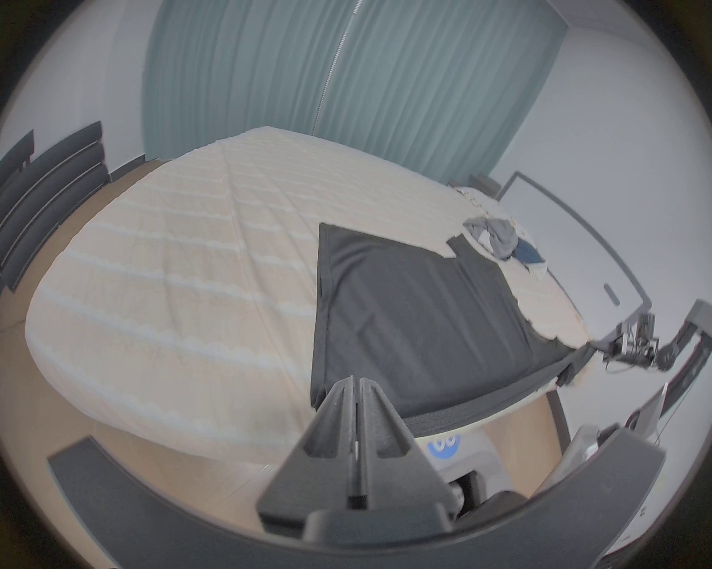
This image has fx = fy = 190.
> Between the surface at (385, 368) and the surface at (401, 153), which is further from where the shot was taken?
The surface at (401, 153).
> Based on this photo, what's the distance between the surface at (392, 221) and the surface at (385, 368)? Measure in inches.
15.5 inches.
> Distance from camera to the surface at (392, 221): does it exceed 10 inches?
Yes.
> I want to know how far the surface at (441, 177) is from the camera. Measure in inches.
64.0 inches.
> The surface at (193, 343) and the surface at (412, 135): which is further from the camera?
The surface at (412, 135).
